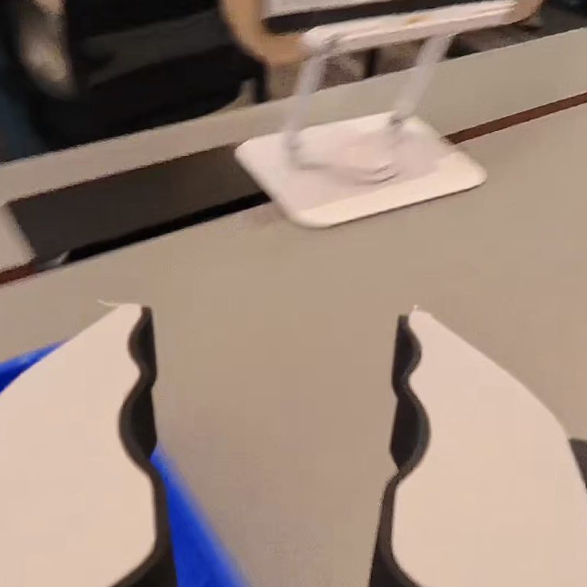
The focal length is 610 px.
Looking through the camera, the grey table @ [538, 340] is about 49.4 cm away.
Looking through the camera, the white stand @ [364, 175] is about 64.1 cm away.
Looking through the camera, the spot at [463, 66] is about 88.7 cm away.
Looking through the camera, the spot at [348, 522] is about 35.8 cm away.
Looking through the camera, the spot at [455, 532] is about 7.4 cm away.
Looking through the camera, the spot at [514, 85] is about 85.5 cm away.
